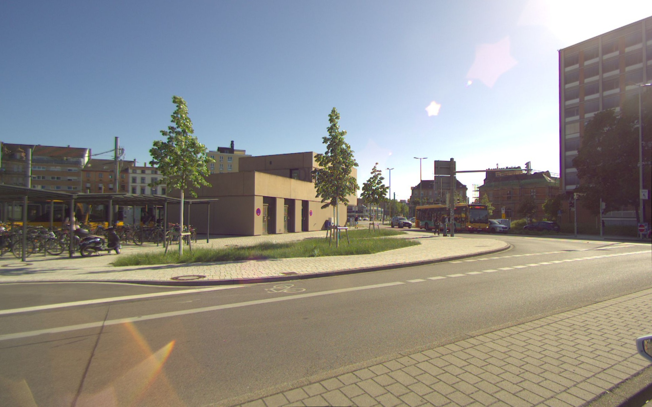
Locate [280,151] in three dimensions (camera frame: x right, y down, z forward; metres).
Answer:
(-4.92, -5.35, 34.23)

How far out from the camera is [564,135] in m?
74.0

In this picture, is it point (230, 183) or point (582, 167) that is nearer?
point (230, 183)

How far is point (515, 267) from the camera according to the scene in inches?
366

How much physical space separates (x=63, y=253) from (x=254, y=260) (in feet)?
28.5

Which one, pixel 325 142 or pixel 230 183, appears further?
pixel 230 183

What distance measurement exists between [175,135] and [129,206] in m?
16.0

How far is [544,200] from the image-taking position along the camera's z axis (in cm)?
7323

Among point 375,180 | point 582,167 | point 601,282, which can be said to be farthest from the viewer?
point 582,167

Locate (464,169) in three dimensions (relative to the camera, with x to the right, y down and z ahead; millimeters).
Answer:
(11303, -2938, 27844)

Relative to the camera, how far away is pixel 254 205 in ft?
80.0

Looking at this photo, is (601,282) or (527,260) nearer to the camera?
(601,282)

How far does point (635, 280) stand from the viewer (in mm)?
7240

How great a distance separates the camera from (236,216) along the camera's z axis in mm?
24882

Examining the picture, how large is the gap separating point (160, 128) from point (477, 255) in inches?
485

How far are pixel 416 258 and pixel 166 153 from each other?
374 inches

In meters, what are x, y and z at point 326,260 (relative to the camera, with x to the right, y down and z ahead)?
(-0.06, 1.63, 10.34)

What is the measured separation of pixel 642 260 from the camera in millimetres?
10380

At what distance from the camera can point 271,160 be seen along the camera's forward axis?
3450 cm

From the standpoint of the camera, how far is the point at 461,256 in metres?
12.0

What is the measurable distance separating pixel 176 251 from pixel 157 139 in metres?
4.18

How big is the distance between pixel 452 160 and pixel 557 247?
1382cm

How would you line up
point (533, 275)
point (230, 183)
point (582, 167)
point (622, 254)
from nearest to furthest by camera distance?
point (533, 275)
point (622, 254)
point (230, 183)
point (582, 167)
